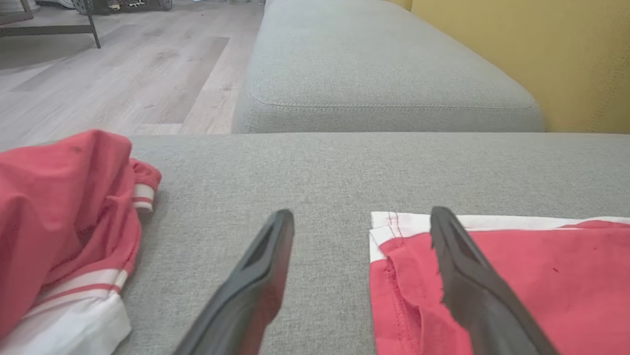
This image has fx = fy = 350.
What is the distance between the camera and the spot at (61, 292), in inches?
7.5 inches

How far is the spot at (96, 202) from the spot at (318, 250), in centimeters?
13.2 centimeters

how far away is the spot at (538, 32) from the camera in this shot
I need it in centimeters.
66.3 centimeters

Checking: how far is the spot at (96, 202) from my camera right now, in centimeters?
21.4 centimeters

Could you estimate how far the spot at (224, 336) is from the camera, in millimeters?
68 millimeters

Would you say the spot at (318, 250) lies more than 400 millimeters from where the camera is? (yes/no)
No

